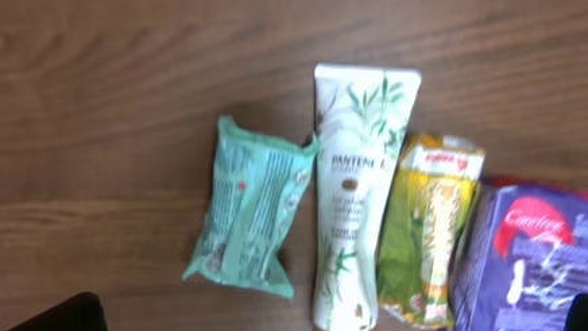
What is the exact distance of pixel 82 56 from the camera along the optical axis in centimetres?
32.7

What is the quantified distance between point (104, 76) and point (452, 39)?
260 millimetres

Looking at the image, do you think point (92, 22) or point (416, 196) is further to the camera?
point (92, 22)

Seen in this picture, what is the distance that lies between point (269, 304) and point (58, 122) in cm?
20.8

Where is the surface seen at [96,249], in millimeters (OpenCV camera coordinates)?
(-149, 63, 343)

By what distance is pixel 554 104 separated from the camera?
329mm

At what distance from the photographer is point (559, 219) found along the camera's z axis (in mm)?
281

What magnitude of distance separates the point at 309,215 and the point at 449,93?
143 mm

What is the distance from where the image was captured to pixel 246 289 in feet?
1.135

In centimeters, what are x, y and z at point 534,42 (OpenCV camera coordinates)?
(18.6, -9.5, 32.4)

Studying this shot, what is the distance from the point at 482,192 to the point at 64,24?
12.56 inches

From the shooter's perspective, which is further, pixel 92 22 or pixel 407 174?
pixel 92 22

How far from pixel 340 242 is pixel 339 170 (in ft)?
0.160

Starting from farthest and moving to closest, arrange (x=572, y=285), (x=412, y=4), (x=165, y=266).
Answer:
1. (x=165, y=266)
2. (x=412, y=4)
3. (x=572, y=285)

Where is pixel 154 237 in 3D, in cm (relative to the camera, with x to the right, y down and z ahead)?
(-10.5, 5.4, 34.1)

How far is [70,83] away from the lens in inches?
12.97

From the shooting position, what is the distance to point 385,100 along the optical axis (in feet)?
1.000

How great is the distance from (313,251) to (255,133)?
4.01 inches

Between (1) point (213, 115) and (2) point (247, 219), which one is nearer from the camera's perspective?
(2) point (247, 219)

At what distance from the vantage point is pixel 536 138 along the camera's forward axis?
0.332 m

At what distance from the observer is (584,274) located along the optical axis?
284 millimetres

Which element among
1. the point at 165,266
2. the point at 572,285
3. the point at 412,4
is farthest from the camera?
the point at 165,266

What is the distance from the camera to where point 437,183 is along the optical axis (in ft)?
0.958
